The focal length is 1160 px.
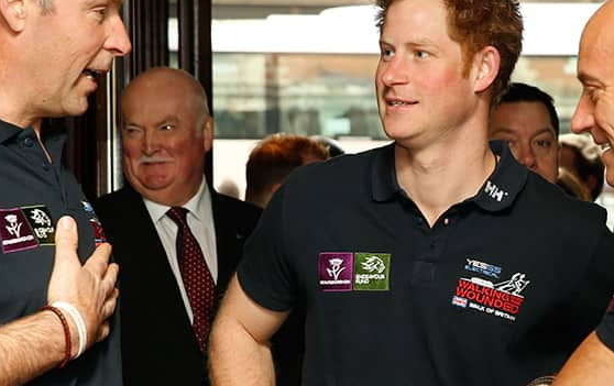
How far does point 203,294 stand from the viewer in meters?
2.98

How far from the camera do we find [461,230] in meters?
1.94

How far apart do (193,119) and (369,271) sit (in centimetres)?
149

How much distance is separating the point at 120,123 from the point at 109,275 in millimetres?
1795

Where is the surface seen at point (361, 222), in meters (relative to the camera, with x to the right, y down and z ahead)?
(0.09, 0.05, 1.99)

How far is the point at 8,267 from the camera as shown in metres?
1.65

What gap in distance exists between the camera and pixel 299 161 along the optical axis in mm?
4385

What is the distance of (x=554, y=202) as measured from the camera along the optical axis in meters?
2.01

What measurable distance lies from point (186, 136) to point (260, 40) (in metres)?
6.53

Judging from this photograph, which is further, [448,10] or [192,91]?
[192,91]

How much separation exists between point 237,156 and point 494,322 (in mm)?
7766

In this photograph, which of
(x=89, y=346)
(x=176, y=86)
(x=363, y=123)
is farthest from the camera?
(x=363, y=123)

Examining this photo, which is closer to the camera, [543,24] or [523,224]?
[523,224]

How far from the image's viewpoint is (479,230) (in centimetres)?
194

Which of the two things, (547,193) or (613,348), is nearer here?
(613,348)

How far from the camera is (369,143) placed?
9.40 meters

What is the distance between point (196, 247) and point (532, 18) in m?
7.17

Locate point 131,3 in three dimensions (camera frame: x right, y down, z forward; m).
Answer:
(-0.61, -0.66, 4.11)

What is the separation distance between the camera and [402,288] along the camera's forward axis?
1.91 m

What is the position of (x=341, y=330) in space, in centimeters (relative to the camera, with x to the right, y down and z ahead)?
(6, 23, 193)

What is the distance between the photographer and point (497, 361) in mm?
1873

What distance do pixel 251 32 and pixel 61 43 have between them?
7.99 meters

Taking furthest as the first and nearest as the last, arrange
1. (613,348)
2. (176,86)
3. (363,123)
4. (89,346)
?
(363,123)
(176,86)
(89,346)
(613,348)
